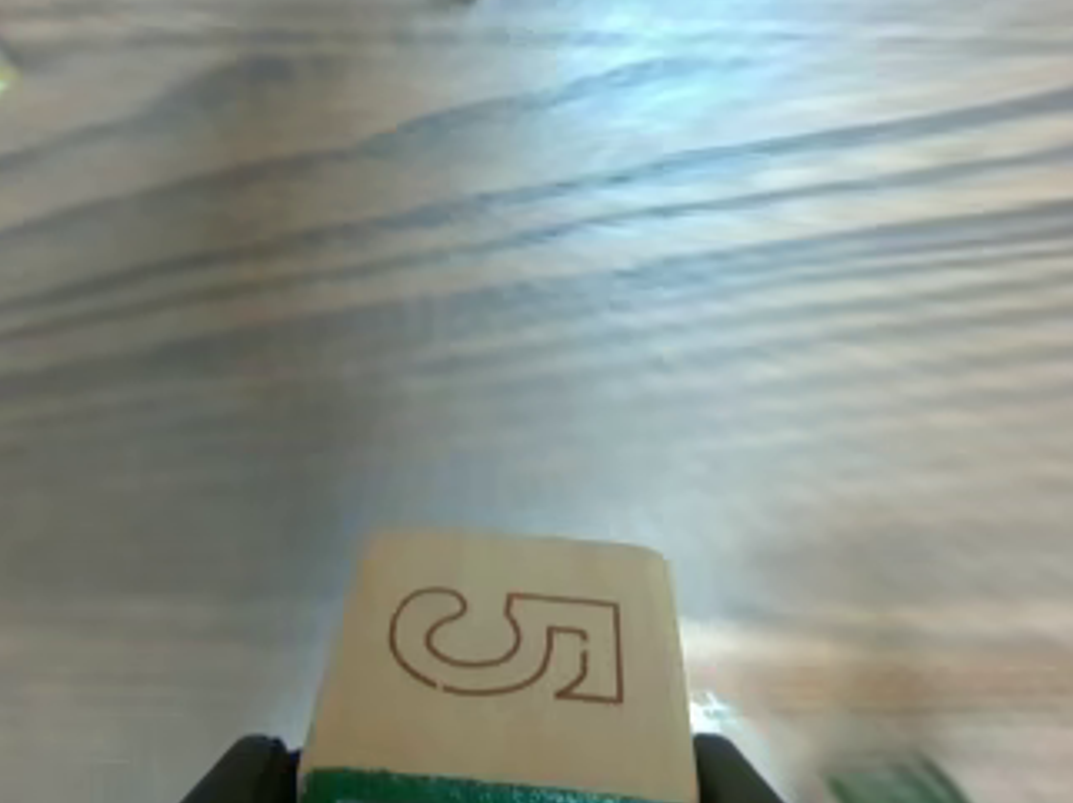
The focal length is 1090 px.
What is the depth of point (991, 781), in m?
0.26
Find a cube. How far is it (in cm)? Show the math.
Position in the image: (498, 758)
Edge pixels: (301, 771), (691, 771)
Size in the image = 691 - 301 = 390 px
Physical size: about 2.9 cm
Distance = focal length * physical size / size in the image = 1090 * 2.9 / 390 = 8.1 cm
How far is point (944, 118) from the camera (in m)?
0.22
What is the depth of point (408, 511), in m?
0.24
